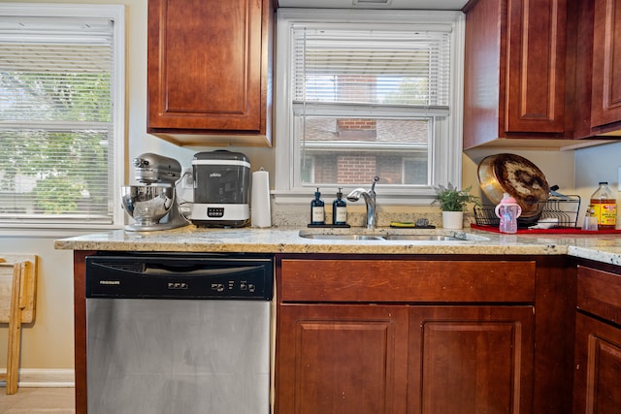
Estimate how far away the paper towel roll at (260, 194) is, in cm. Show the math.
Edge pixels: (261, 167), (261, 228)
Actual size ≈ 32.4 cm
Apparent size = 228 - 167 = 61 px
Focal length ≈ 340 px
Distance from the camera = focal length * actual size / apparent size = 340 * 32.4 / 61 = 180.6 cm
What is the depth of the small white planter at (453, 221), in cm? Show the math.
Edge pixels: (442, 220), (463, 220)
Actual size ≈ 11.6 cm
Apparent size = 463 - 442 = 21 px
Distance from the camera = focal length * actual size / apparent size = 340 * 11.6 / 21 = 187.8 cm
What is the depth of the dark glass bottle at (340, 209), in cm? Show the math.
Edge pixels: (339, 188), (339, 225)
Actual size ≈ 20.4 cm
Apparent size = 225 - 188 = 37 px
Distance from the camera = focal length * actual size / apparent size = 340 * 20.4 / 37 = 187.5 cm
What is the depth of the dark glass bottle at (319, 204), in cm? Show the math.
Edge pixels: (318, 188), (317, 225)
Actual size ≈ 20.0 cm
Apparent size = sqrt((318 - 317)^2 + (225 - 188)^2) = 37 px
Distance from the camera = focal length * actual size / apparent size = 340 * 20.0 / 37 = 183.8 cm
